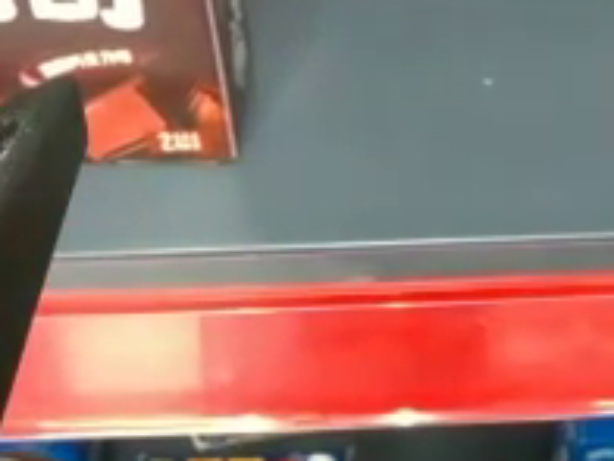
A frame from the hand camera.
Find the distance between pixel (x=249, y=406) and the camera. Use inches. Around 9.8 in.
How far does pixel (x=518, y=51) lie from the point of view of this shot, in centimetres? Around 30.0 cm.
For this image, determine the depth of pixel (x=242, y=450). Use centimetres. Around 50.2 cm.
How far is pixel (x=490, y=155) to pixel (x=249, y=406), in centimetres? Around 9.1 cm.
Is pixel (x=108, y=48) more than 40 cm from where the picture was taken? No.
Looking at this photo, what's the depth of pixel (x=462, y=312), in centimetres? Around 24.1 cm.
